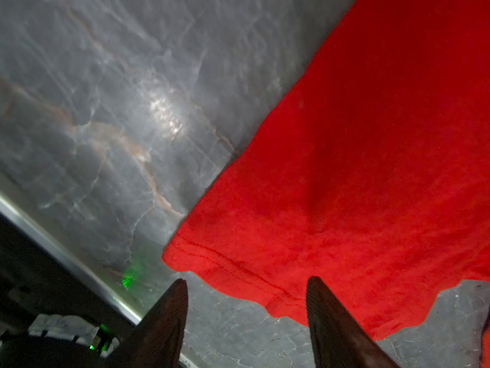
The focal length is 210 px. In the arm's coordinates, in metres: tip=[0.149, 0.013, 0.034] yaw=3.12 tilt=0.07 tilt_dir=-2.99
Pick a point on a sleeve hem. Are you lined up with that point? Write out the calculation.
Sleeve hem: at (240, 280)
Spot straight below the gripper: (242, 245)
Error right in the image ~ -0.001 m
Error up in the image ~ -0.029 m
Image right, in the arm's axes = (cos(yaw), sin(yaw)) = (cos(3.12), sin(3.12)) = (-1.000, 0.022)
Image up, in the arm's axes = (-sin(yaw), cos(yaw)) = (-0.022, -1.000)
Move = error right * image right + error up * image up = -0.001 * (-1.000, 0.022) + (-0.029) * (-0.022, -1.000) = (0.002, 0.029) m
New position = tip + move = (0.149, 0.013) + (0.002, 0.029) = (0.151, 0.042) m
Distance to move = sqrt(0.002**2 + 0.029**2) = 0.029 m
Lined up (within 0.02 m)? 0.029 >= 0.02, so no
